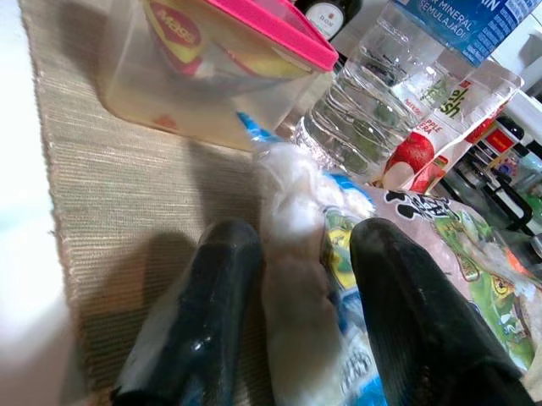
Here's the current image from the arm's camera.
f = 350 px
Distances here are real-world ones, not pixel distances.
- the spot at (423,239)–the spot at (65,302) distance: 16.2 cm
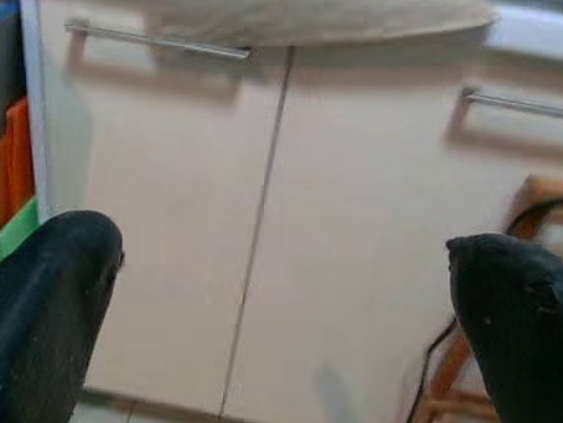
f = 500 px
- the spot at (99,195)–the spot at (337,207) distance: 30.7 cm
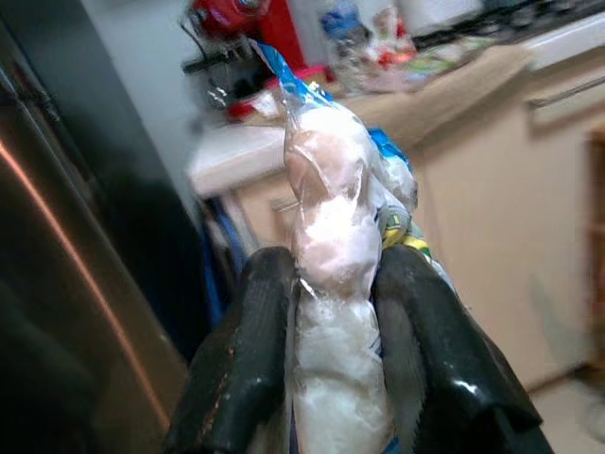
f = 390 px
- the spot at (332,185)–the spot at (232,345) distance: 4.4 cm
